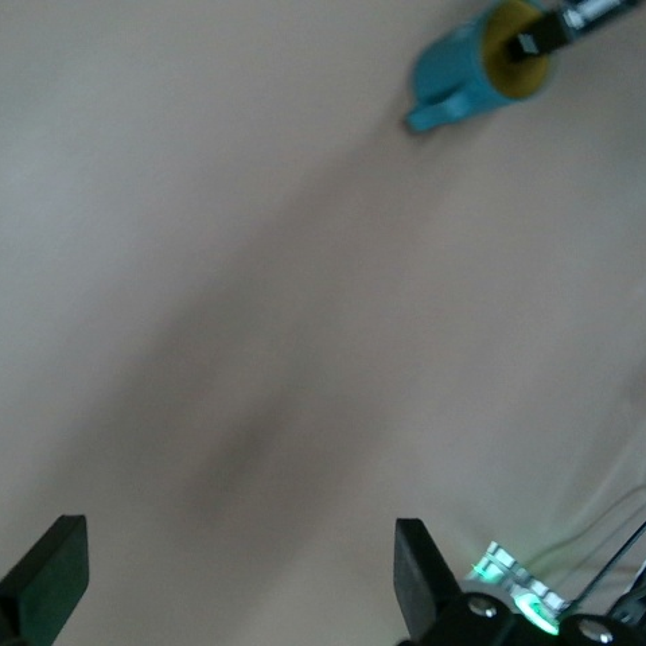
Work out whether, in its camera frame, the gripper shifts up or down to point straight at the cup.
up
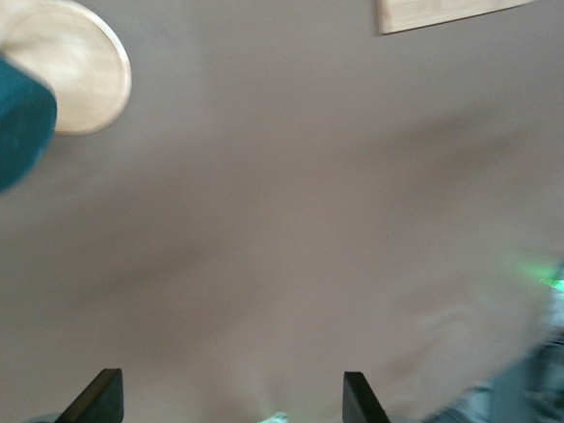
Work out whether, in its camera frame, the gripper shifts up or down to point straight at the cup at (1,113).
up
